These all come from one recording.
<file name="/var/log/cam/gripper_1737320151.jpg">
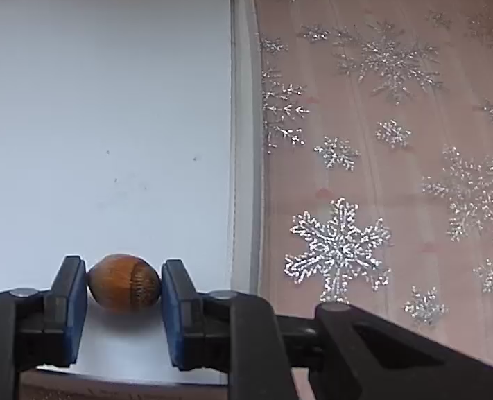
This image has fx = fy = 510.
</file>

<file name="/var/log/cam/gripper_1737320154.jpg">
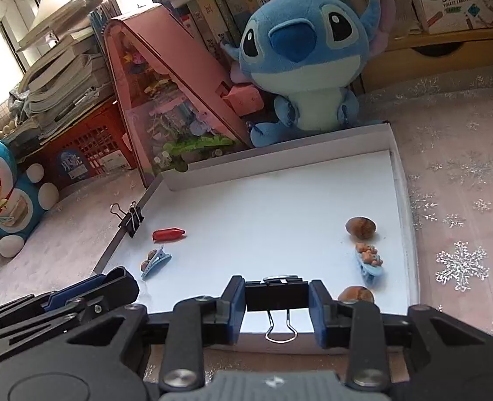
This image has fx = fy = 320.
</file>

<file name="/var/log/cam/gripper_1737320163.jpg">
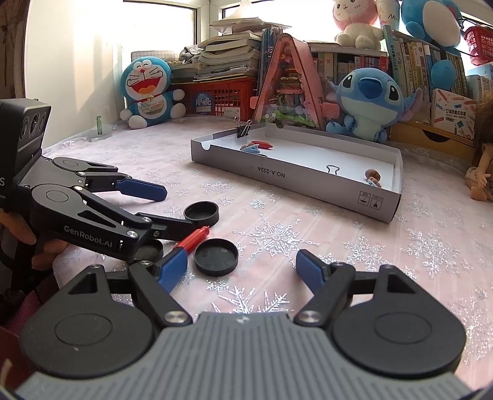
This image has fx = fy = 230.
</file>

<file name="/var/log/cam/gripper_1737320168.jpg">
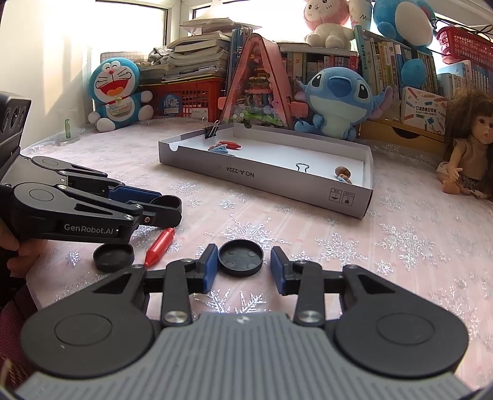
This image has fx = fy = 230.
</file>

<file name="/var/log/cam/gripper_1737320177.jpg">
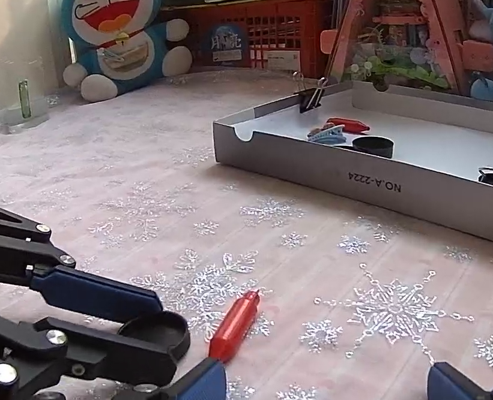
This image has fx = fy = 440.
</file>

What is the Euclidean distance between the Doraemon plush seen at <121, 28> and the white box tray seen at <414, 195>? 59.7 centimetres
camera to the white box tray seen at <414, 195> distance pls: 25.5 centimetres
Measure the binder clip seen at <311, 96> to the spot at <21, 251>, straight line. 33.2 centimetres
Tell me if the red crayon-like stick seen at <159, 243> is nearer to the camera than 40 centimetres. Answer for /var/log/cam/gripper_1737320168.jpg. Yes
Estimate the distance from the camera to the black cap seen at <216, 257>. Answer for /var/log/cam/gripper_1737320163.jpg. 16.8 centimetres
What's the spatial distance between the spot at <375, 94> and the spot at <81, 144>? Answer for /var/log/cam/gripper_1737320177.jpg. 33.6 centimetres
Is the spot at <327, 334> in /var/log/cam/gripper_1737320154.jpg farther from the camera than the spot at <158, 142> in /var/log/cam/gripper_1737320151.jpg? No
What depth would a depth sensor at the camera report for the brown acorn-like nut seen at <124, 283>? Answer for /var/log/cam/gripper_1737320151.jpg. 13.9 centimetres
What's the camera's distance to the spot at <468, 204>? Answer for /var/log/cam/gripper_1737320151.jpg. 21.0 centimetres
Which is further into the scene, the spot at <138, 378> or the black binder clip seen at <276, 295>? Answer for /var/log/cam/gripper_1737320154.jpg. The black binder clip seen at <276, 295>
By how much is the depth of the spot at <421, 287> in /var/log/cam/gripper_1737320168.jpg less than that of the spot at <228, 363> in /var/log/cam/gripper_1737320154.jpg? 7.6 centimetres
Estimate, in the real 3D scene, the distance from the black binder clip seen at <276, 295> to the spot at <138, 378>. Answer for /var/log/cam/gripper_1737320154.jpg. 9.4 centimetres
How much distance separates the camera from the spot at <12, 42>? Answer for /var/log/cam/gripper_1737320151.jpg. 23.1 centimetres
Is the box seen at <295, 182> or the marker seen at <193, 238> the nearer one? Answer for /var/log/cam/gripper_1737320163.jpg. The marker
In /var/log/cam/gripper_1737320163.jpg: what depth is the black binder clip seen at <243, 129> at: 43.5 centimetres
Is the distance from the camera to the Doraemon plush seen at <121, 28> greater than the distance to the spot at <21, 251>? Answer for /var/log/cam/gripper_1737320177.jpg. Yes
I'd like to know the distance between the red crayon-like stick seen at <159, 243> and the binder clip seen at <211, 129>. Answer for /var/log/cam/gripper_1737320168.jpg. 31.0 centimetres
